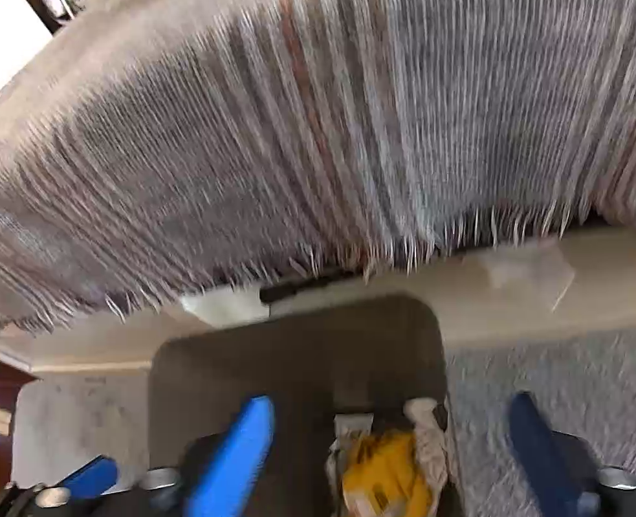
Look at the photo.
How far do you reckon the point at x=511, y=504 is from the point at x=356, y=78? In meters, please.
They're about 0.384 m apart.
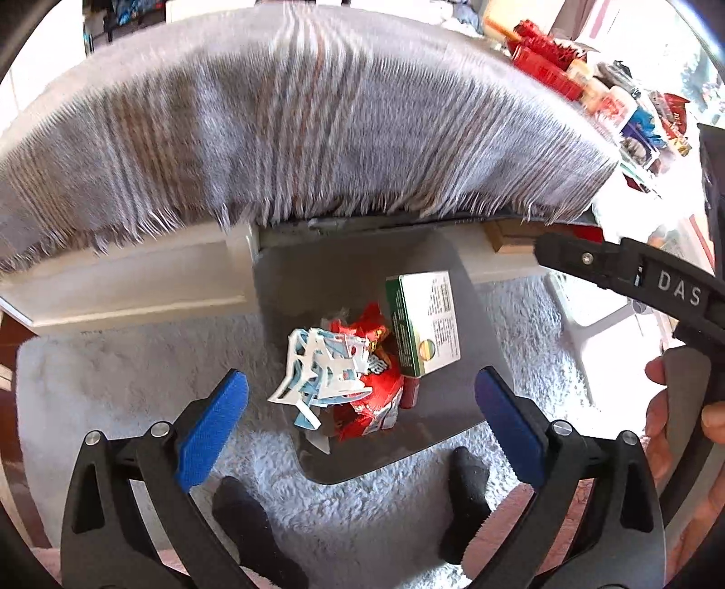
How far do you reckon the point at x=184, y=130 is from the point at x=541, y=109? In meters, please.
They're about 0.270 m apart.
